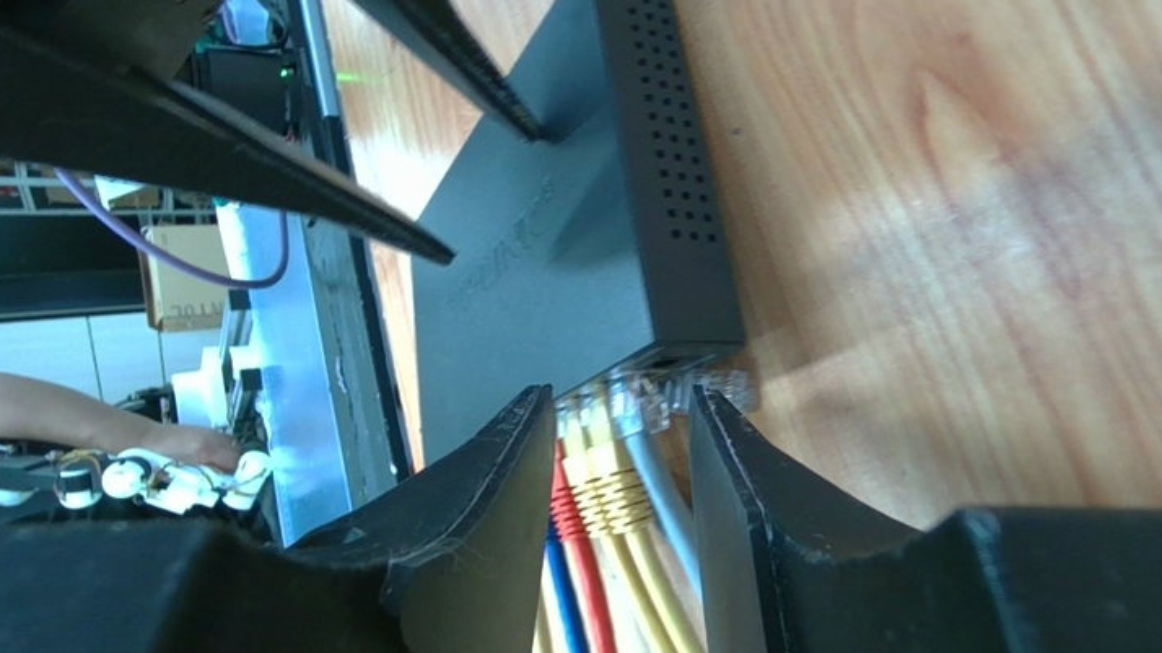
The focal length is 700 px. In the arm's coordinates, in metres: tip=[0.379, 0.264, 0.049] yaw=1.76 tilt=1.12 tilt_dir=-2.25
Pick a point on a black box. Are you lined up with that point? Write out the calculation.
Black box: at (583, 292)
Going straight down, the gripper lands at: (745, 380)
Offset right in the image ≈ -0.025 m
Offset up in the image ≈ 0.021 m
Image right, in the arm's axes = (cos(yaw), sin(yaw)) = (cos(1.76), sin(1.76)) = (-0.188, 0.982)
Image up, in the arm's axes = (-sin(yaw), cos(yaw)) = (-0.982, -0.188)
Move = offset right × image right + offset up × image up = -0.025 × (-0.188, 0.982) + 0.021 × (-0.982, -0.188) = (-0.016, -0.028) m
Target = tip + move = (0.379, 0.264) + (-0.016, -0.028) = (0.363, 0.236) m
Distance to move = √((-0.016)² + (-0.028)²) = 0.032 m
Lined up (within 0.02 m)? 0.032 ≥ 0.02, so no
